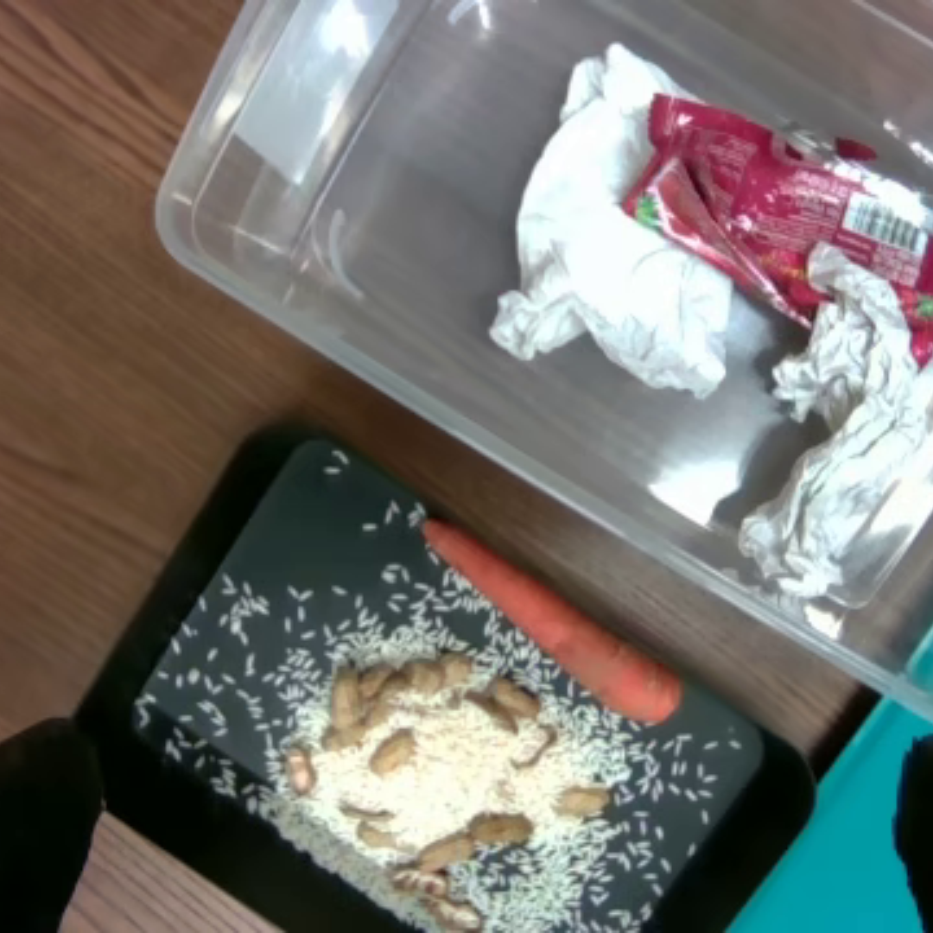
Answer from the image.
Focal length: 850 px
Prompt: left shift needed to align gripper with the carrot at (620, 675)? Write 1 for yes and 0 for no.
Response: 0

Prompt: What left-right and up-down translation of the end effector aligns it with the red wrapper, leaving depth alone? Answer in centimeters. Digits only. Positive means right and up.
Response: +9.1, +2.7

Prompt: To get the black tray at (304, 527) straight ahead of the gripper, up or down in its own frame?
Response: down

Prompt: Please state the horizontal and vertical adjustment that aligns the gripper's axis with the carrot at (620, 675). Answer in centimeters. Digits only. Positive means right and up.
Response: +4.9, -15.4

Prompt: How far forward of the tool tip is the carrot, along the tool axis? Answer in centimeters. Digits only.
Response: 20.1

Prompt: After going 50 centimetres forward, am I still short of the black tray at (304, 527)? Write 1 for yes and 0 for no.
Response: 0

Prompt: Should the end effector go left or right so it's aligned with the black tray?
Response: left

